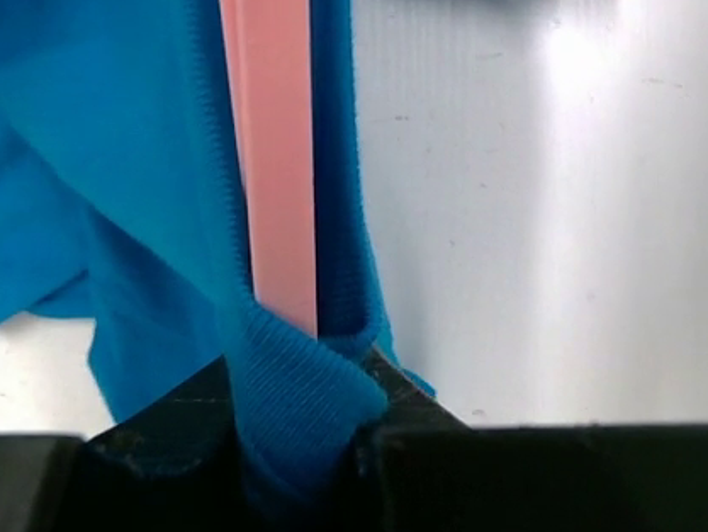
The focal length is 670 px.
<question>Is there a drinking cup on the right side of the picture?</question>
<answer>No, there is no cup there, only a bare pale surface.</answer>
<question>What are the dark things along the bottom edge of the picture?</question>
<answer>They are the black jaws of a gripper.</answer>
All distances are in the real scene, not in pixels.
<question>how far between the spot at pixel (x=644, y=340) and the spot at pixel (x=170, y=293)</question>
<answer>7 inches</answer>
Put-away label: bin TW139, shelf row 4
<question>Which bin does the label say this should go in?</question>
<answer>The label says it should go in bin TW139.</answer>
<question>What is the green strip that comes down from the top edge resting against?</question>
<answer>The strip is pink, not green, and it rests against blue fabric.</answer>
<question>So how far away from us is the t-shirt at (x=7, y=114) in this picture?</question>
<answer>9 inches</answer>
